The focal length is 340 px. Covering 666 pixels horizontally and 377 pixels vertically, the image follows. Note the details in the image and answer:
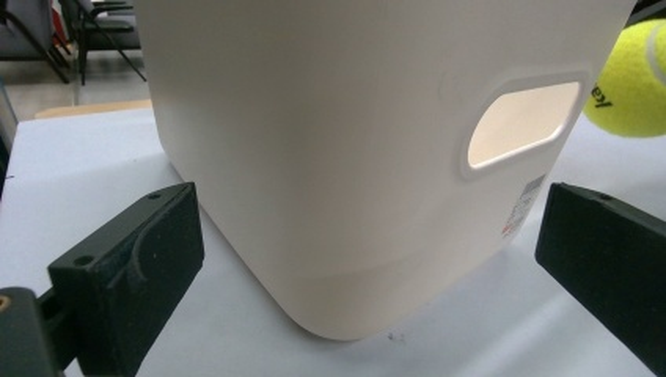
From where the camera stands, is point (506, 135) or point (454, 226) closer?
point (454, 226)

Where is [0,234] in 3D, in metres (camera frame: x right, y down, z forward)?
(-0.197, 0.027, 0.201)

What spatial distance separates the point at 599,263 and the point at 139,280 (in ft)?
0.311

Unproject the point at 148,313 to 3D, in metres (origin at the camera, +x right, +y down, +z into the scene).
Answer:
(-0.039, 0.027, 0.072)

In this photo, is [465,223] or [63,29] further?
[63,29]

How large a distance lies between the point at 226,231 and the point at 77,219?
10.9cm

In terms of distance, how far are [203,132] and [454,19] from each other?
126 mm

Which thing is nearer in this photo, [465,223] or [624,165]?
[465,223]

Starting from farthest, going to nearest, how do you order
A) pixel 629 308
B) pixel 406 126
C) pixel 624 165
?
1. pixel 624 165
2. pixel 406 126
3. pixel 629 308

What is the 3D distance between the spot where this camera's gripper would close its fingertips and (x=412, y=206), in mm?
21

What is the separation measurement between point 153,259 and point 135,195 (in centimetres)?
19.6

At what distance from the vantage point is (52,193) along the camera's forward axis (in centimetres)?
23.6

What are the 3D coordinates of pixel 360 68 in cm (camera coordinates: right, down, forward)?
(0.7, -3.1, 8.7)

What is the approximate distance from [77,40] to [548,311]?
2.757m

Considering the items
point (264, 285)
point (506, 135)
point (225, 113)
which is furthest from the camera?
point (506, 135)

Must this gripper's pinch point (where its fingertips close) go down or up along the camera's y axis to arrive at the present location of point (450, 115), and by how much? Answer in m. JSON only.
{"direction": "up", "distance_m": 0.025}

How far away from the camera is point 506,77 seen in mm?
116

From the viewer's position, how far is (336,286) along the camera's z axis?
13.2 centimetres

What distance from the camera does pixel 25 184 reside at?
0.242 metres

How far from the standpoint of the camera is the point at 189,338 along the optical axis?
0.530ft

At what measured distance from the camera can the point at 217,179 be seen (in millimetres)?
173

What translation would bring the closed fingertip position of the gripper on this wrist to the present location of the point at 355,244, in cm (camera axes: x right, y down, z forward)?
(-0.2, 1.8, 0.9)

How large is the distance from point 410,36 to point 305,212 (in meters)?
0.063

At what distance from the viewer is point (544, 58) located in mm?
125

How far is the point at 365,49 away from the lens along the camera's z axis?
0.278 ft

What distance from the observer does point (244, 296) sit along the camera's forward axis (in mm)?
184

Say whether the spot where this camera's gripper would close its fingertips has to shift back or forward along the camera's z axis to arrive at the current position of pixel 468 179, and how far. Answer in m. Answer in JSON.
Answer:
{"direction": "forward", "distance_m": 0.025}
